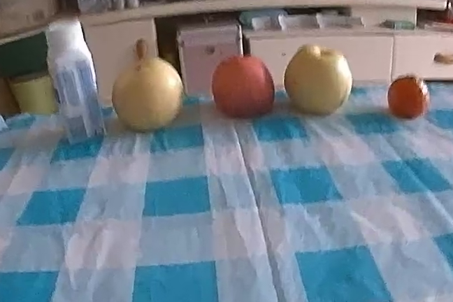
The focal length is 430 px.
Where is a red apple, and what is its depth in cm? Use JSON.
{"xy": [242, 87], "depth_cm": 45.2}
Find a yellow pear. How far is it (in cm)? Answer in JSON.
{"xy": [148, 96], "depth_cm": 44.7}
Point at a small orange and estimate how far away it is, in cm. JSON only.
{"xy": [409, 96], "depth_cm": 42.5}
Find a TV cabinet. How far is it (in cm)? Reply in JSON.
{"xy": [314, 33], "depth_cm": 133.0}
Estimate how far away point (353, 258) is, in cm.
27.4
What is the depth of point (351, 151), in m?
0.39
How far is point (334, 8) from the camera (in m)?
1.35
